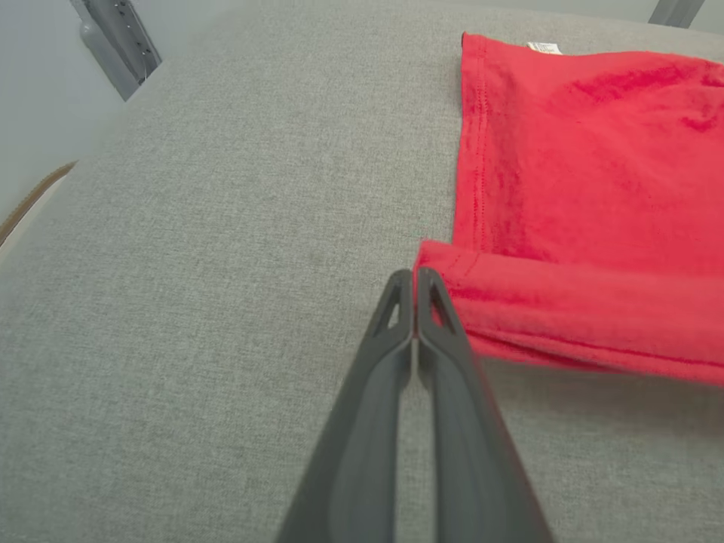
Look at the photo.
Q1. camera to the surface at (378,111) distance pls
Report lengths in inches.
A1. 10.2 inches.

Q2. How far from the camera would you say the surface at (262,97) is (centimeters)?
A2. 28.4 centimeters.

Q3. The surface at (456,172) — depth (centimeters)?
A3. 22.1 centimeters.

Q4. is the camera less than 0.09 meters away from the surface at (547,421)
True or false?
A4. False.

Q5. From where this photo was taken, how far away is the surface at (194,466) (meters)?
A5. 0.174 meters.

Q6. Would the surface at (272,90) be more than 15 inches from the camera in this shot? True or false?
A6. False.

